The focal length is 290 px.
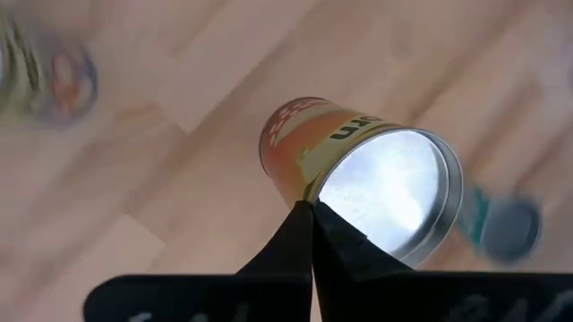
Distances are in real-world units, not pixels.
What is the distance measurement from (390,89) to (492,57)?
11.6 cm

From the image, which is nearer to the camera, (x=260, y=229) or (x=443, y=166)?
(x=443, y=166)

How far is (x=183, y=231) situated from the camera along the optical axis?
0.767ft

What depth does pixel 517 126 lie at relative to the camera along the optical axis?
300 mm

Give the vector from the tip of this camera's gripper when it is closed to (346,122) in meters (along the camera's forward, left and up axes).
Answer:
(0.019, -0.016, 0.036)

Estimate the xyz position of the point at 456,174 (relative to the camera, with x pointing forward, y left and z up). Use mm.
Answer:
(141, -83, -6)

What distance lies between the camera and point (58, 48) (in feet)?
0.64

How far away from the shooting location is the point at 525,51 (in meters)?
0.29

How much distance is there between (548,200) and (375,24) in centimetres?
28.5

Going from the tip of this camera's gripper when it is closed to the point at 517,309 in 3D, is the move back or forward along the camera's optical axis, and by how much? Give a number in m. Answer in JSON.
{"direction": "back", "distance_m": 0.072}

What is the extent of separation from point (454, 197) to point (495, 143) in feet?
0.67

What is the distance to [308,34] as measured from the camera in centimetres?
23.5

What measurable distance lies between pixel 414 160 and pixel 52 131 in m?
0.23

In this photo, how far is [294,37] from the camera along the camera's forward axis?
232 millimetres

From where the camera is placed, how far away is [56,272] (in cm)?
21.5

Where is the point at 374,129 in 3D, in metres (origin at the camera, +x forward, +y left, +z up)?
(0.116, -0.035, 0.014)

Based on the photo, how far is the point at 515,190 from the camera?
31.3cm

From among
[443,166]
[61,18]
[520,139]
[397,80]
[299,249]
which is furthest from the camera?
[520,139]

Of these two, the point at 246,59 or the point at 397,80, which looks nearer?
the point at 246,59

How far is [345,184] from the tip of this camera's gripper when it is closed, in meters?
0.03

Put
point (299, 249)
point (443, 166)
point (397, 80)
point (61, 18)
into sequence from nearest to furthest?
point (299, 249)
point (443, 166)
point (61, 18)
point (397, 80)

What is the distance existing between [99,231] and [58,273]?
0.04 metres

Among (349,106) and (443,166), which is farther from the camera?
(349,106)

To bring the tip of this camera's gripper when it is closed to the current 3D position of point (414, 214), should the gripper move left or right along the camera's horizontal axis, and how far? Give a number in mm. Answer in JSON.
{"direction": "right", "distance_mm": 54}

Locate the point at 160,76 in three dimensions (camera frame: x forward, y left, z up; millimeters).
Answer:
(213, 92, 64)

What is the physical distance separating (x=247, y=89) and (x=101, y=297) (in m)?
0.21

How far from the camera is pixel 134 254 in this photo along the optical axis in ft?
0.74
